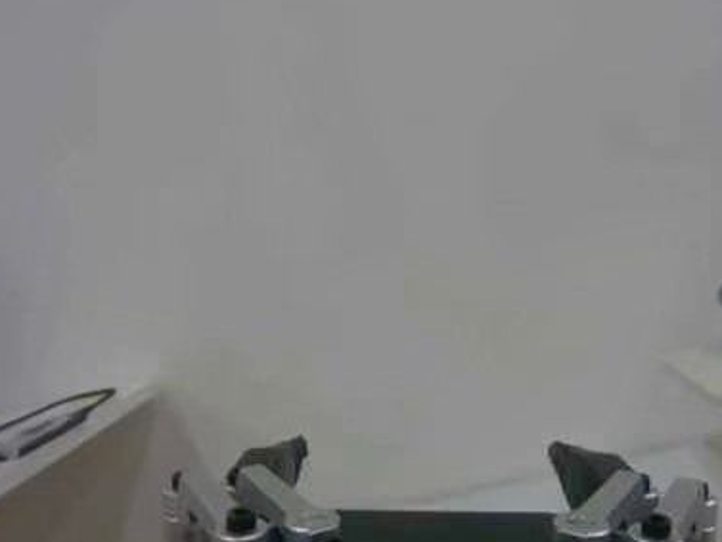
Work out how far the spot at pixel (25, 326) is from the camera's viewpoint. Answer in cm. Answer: around 74.5 cm
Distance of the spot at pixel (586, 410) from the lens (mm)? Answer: around 668 mm
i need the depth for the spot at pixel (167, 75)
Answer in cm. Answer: around 69.8 cm
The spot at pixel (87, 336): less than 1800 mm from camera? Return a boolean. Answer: true
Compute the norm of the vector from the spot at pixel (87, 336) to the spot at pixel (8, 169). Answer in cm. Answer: around 20.3 cm
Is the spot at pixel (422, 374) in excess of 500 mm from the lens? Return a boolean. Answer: true
